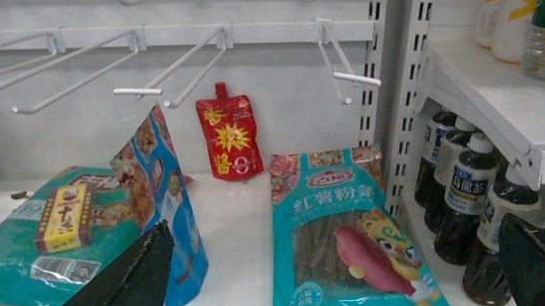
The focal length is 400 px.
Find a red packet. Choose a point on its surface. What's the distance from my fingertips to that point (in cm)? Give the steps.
Where the fingertips would meet: at (331, 242), depth ≈ 10.0 cm
Red packet: at (227, 121), depth ≈ 68.1 cm
Ahead = object depth - fingertip depth = 68.1 - 10.0 = 58.1 cm
Right of the fingertips ≈ -12.7 cm
Down from the fingertips ≈ -7.5 cm
Total distance = √(ahead² + right² + down²) = √(58.1² + (-12.7)² + (-7.5)²) = 59.9 cm
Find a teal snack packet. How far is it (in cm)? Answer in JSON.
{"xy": [353, 282], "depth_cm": 45.8}
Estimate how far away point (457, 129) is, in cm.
60.9
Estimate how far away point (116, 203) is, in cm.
57.4
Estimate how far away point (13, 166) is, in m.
0.721
